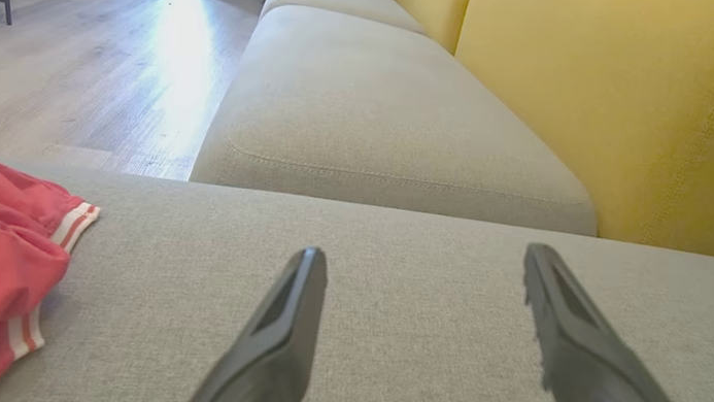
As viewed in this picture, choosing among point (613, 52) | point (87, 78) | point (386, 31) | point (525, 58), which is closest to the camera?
point (613, 52)

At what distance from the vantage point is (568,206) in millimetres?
702

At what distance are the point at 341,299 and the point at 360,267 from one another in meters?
0.04

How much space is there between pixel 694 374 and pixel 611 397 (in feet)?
1.07

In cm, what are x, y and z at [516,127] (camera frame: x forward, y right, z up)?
(88.9, 28.9, 13.4)

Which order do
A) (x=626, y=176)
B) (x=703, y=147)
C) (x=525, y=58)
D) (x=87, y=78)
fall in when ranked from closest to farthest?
(x=703, y=147) < (x=626, y=176) < (x=525, y=58) < (x=87, y=78)

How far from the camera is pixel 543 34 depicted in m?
1.04

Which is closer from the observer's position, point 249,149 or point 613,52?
point 249,149

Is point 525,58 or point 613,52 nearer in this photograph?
point 613,52

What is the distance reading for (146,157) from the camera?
1.27m

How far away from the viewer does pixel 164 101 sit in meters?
1.62

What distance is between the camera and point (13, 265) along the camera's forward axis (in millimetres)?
249

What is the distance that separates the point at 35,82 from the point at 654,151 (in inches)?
62.78

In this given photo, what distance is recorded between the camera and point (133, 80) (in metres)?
1.72

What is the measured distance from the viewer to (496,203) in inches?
25.96

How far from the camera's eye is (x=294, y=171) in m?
0.61

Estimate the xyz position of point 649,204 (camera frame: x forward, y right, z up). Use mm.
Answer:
(670, 416, -4)

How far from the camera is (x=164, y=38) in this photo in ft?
7.37

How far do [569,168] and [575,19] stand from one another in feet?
0.99

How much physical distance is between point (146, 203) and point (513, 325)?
0.29 m

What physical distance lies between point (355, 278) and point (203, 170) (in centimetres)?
36.7

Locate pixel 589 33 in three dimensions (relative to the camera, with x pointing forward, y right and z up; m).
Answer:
(0.866, 0.417, 0.302)
